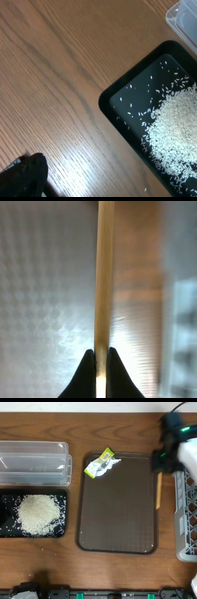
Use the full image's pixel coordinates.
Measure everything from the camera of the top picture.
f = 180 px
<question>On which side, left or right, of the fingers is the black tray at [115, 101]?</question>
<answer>left</answer>
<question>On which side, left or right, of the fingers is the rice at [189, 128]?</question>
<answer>right</answer>
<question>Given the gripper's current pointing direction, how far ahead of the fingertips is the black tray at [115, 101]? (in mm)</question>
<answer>239</answer>
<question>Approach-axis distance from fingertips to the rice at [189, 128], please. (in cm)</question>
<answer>20.7</answer>
